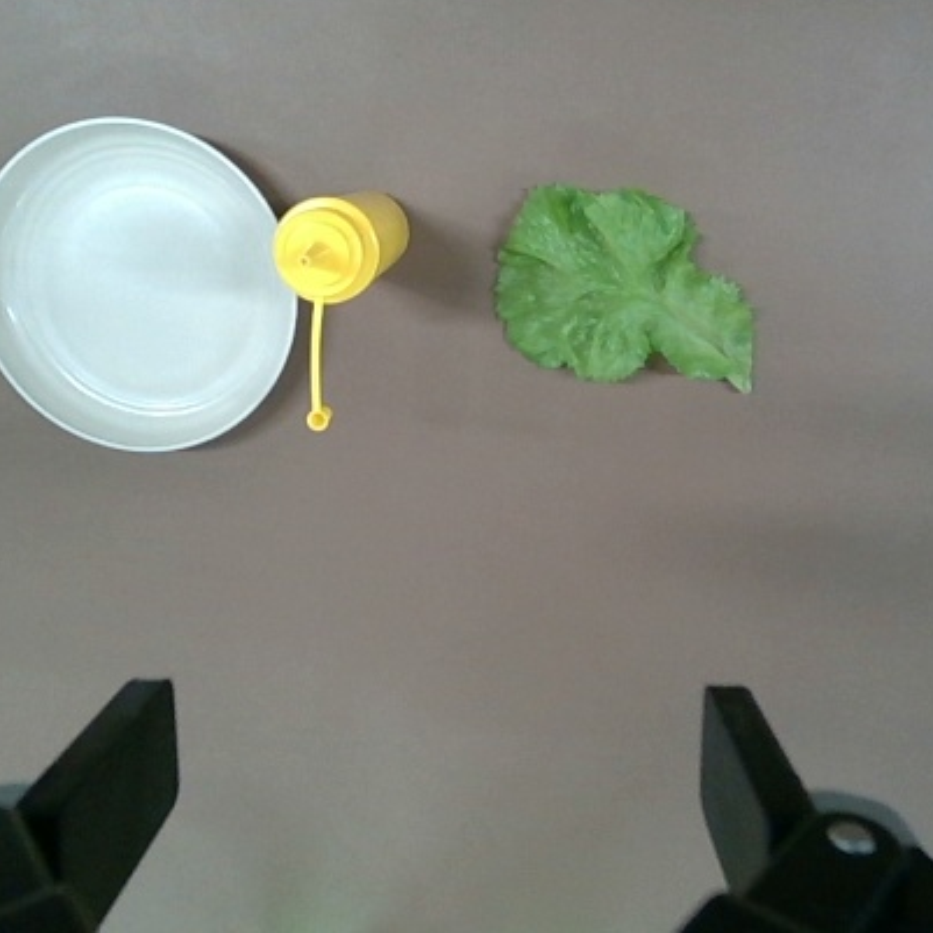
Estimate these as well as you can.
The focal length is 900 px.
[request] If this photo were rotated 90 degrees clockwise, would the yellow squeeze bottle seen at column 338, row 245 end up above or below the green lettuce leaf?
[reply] above
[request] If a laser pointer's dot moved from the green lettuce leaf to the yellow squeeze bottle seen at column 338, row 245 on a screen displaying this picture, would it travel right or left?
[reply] left
